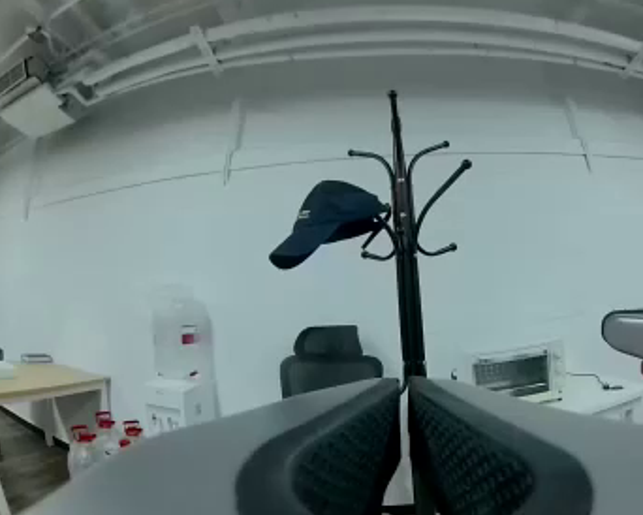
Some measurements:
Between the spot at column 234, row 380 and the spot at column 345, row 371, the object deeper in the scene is the spot at column 234, row 380.
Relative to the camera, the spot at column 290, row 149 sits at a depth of 1.88 m.
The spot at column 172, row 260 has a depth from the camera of 1.95 m.
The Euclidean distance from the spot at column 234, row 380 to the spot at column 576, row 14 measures 3.68 m.
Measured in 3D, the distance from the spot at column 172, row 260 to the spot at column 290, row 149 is 1.09 m.
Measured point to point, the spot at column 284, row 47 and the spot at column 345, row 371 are 1.90 m apart.
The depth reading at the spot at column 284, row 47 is 1.56 m.
